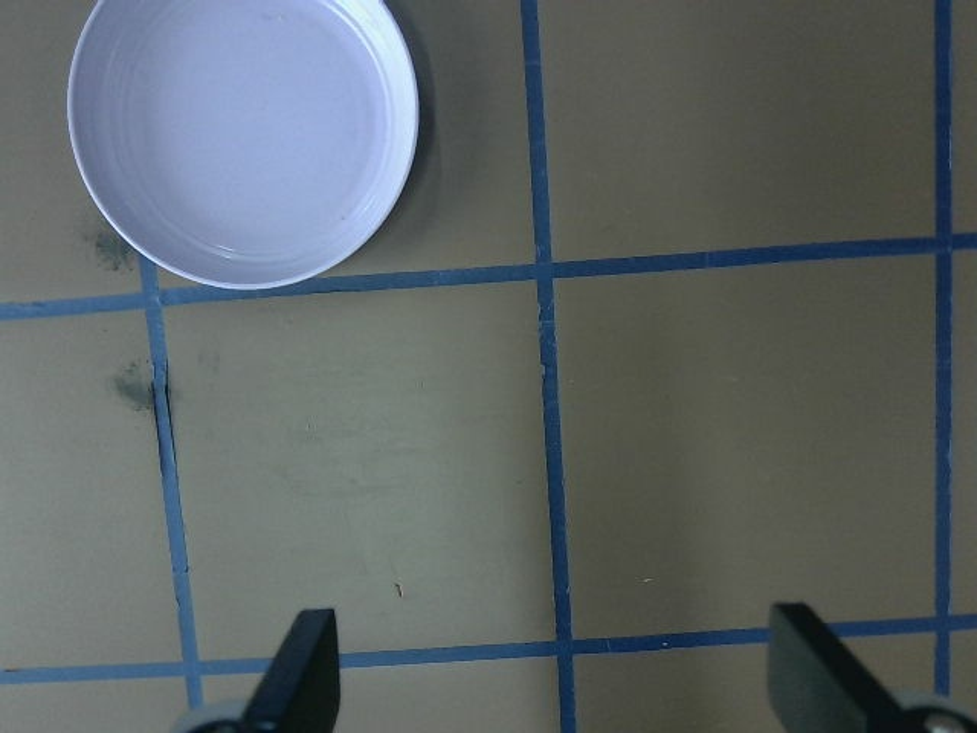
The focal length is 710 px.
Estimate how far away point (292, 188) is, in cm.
42.2
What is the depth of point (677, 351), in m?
0.433
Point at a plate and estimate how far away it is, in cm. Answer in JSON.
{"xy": [241, 130], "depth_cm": 41.9}
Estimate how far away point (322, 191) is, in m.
0.422
